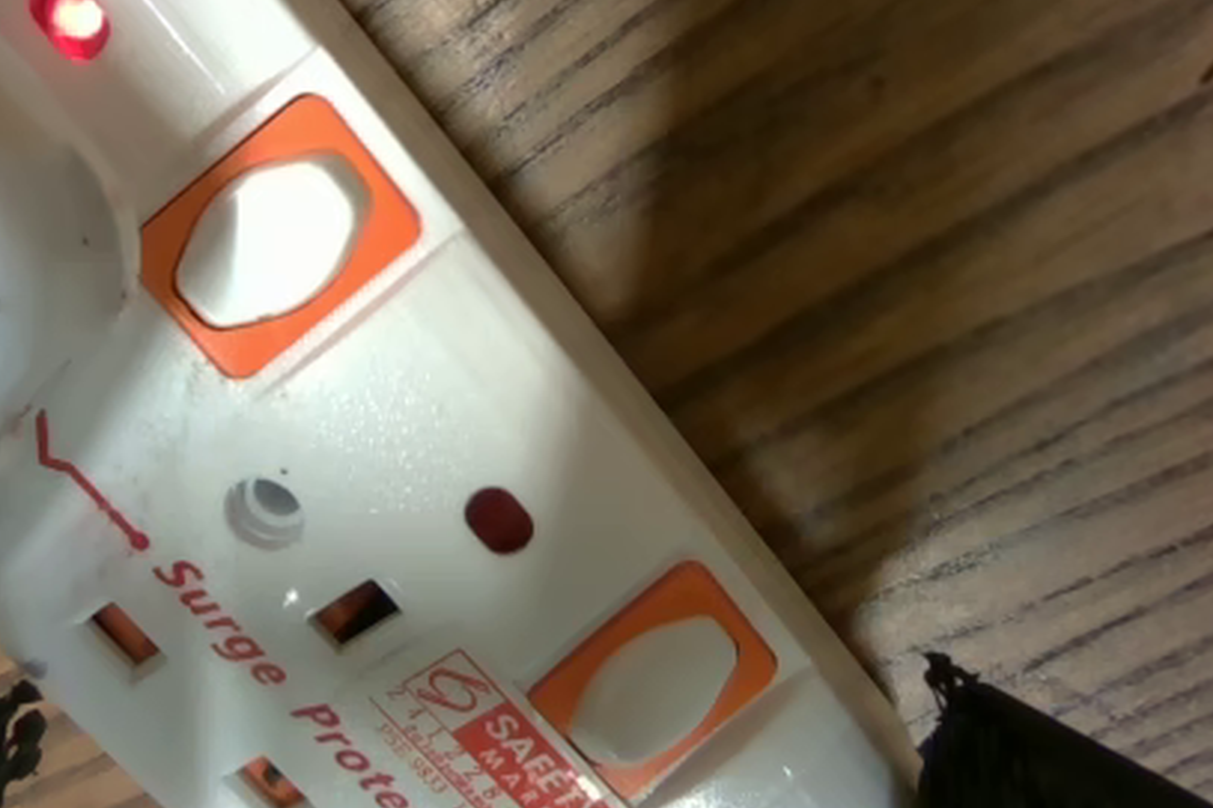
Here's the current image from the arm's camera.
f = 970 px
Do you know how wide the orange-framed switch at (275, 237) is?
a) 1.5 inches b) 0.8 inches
b) 0.8 inches
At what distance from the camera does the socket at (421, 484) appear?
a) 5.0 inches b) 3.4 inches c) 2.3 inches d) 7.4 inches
b) 3.4 inches
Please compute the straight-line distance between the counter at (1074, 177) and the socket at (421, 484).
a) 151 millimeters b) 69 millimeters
b) 69 millimeters
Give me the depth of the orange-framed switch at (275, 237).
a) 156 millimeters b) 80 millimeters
b) 80 millimeters
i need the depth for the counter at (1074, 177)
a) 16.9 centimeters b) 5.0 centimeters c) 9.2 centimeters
c) 9.2 centimeters
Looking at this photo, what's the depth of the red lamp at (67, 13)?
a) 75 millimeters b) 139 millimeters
a) 75 millimeters
